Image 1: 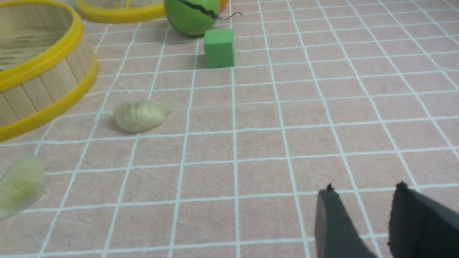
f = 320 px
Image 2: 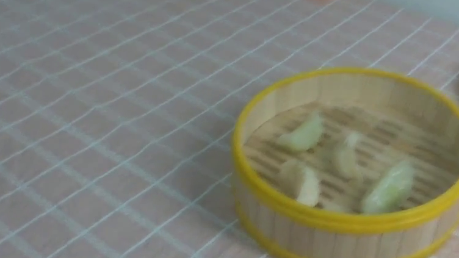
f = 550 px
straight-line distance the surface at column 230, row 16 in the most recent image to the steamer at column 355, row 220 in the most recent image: 49.0 cm.
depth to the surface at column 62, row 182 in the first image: 28.8 cm.
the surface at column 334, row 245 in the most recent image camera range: 41.9 cm.
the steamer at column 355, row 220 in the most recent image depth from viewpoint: 40.2 cm.
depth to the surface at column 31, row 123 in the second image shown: 64.9 cm.
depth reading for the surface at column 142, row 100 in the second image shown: 66.7 cm.
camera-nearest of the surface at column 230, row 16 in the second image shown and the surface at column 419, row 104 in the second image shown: The surface at column 419, row 104 in the second image shown.
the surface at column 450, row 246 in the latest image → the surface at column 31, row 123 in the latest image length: 46.1 cm.
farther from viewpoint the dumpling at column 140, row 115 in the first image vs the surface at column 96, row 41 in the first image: The surface at column 96, row 41 in the first image.
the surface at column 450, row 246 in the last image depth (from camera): 45.7 cm.
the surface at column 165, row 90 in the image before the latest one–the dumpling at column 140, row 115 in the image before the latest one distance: 6.2 cm.
